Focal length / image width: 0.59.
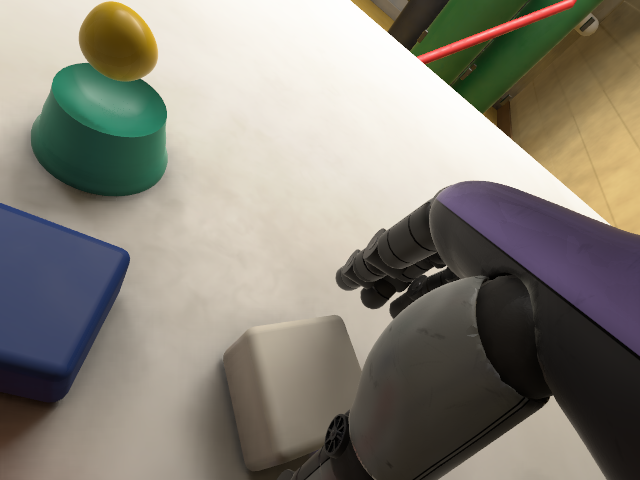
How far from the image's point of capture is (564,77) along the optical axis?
120.59 inches

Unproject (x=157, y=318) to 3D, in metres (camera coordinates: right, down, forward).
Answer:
(-0.127, 0.061, 0.300)

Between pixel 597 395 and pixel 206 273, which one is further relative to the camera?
pixel 206 273

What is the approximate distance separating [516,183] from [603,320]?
89.4 centimetres

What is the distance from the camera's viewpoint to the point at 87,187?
0.321m

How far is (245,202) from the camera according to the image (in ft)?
1.356

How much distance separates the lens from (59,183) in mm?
317

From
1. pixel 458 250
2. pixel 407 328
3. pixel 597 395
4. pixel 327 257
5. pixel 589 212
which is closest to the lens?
pixel 597 395

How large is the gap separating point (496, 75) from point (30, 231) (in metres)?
2.537

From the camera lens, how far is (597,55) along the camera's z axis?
9.240 feet

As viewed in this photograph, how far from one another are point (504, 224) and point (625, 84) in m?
2.903

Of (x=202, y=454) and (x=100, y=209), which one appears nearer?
(x=202, y=454)

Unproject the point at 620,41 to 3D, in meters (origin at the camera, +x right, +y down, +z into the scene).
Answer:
(2.079, -1.373, 2.655)

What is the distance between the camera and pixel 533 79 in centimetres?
371.4

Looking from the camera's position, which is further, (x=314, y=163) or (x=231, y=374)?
(x=314, y=163)

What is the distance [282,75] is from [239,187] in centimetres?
26.7

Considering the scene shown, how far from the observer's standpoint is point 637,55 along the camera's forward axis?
236.1 centimetres

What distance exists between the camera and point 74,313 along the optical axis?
21.7 cm

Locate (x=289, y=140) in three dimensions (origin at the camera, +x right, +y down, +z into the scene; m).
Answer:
(-0.041, -0.134, 0.515)

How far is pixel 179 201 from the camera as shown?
1.213ft

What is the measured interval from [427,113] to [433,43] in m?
1.601

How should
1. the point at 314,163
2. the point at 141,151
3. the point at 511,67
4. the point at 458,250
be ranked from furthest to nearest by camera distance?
the point at 511,67 → the point at 314,163 → the point at 141,151 → the point at 458,250

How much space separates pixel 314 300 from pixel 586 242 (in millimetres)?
299
